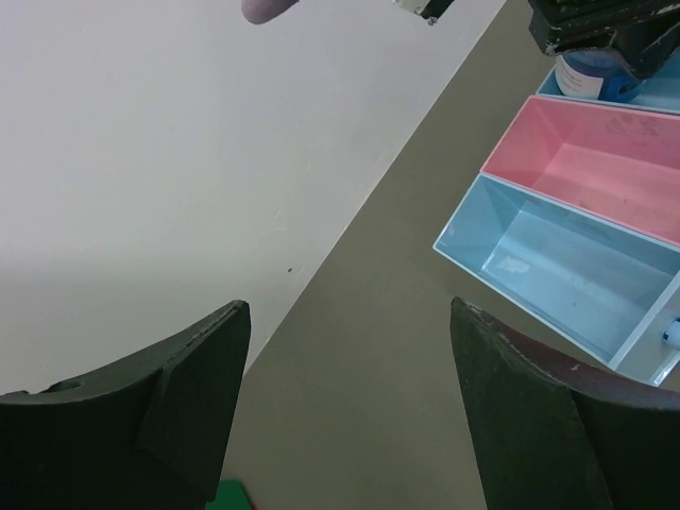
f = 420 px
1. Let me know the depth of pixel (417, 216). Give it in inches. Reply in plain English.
Pixel (417, 216) lies at roughly 19.0 inches from the camera.
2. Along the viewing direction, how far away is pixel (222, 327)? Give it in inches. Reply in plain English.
In this image, the depth of pixel (222, 327) is roughly 4.7 inches.
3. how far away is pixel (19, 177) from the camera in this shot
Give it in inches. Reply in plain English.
The camera is separated from pixel (19, 177) by 15.4 inches.
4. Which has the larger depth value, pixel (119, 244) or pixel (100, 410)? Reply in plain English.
Of pixel (119, 244) and pixel (100, 410), the more remote from the camera is pixel (119, 244).
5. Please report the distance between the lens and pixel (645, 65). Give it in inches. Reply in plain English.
The distance from the camera to pixel (645, 65) is 9.6 inches.
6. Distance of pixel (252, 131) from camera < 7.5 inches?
No
